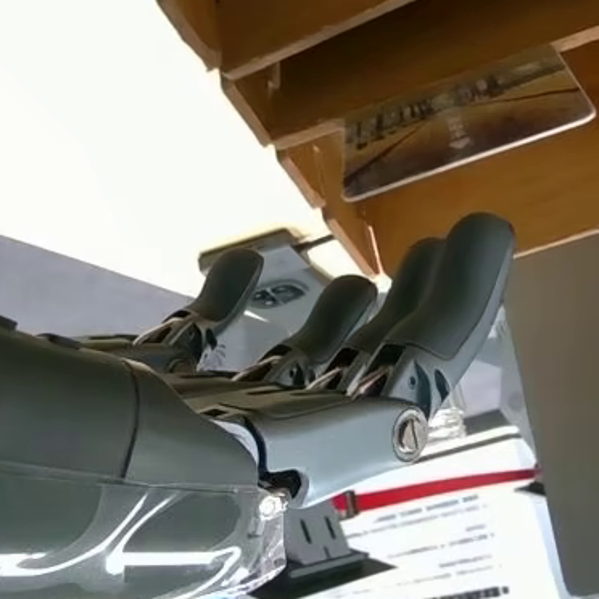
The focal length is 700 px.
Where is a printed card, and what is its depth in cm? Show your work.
Position in the image: (464, 121)
Edge pixels: (344, 159), (576, 80)
Apparent size = √((576 − 344)² + (159 − 80)²) = 245 px
Real size ≈ 5.2 cm
Depth = focal length × real size ÷ apparent size = 700 × 5.2 ÷ 245 = 14.9 cm
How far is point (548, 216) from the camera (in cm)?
20.0
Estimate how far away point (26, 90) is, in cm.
32.1
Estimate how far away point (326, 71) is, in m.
0.181
